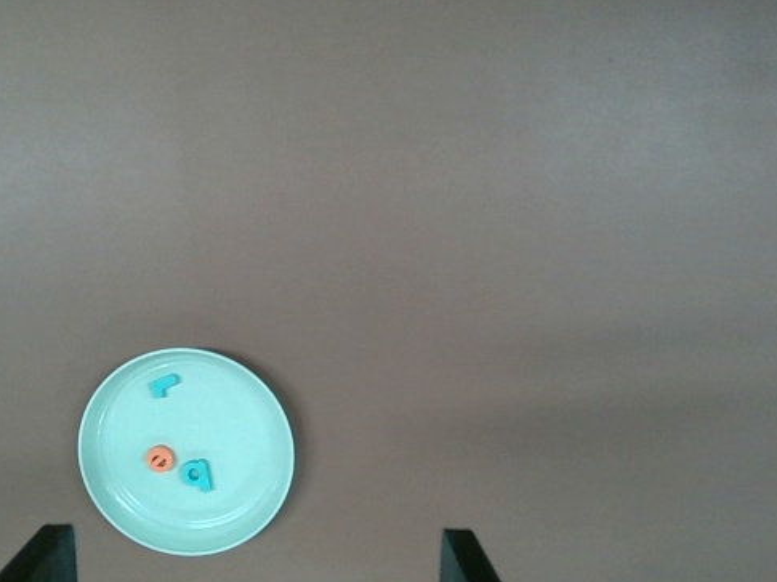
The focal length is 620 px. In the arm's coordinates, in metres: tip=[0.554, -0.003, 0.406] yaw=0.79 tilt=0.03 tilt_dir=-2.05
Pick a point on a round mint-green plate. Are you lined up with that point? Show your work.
Round mint-green plate: at (217, 417)
Where the gripper would land: (303, 325)
Gap right in the picture ≈ -0.081 m
Gap up in the picture ≈ -0.086 m
Picture right, in the arm's axes = (cos(yaw), sin(yaw)) = (cos(0.79), sin(0.79)) = (0.704, 0.710)
Picture up, in the arm's axes = (-sin(yaw), cos(yaw)) = (-0.710, 0.704)
Move = gap right × picture right + gap up × picture up = -0.081 × (0.704, 0.710) + (-0.086) × (-0.710, 0.704) = (0.004, -0.118) m
Target = tip + move = (0.554, -0.003) + (0.004, -0.118) = (0.558, -0.121) m
Length of the move = √(0.004² + (-0.118)²) = 0.118 m
Lined up (within 0.02 m)? 0.118 ≥ 0.02, so no
